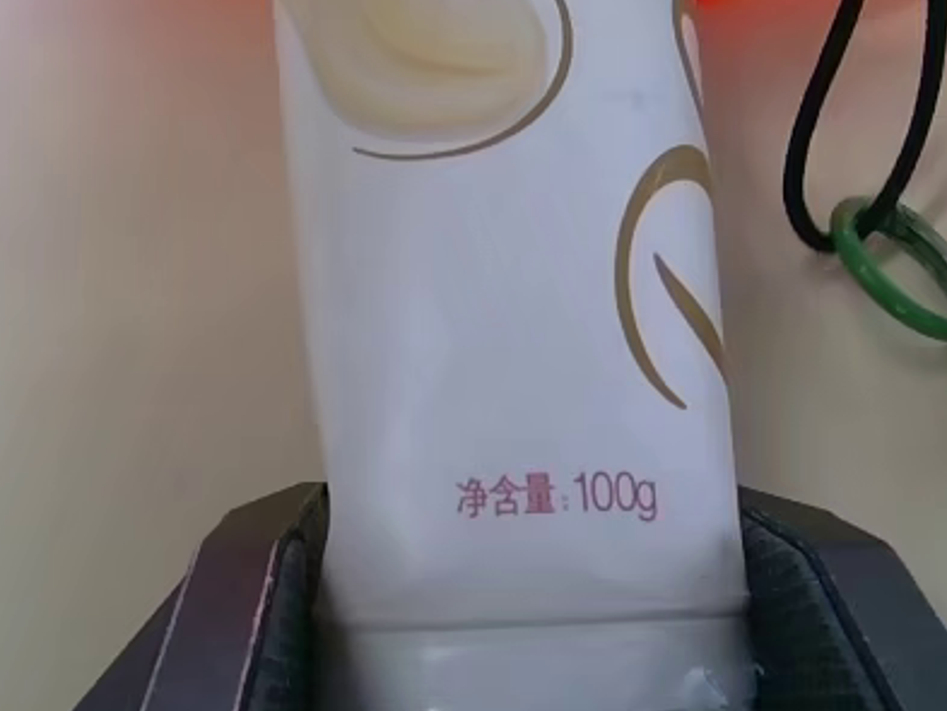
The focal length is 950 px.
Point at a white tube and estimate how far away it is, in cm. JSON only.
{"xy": [533, 589], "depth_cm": 7.7}
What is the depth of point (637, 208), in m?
0.087
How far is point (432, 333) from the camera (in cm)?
8.4
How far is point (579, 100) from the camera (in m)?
0.088
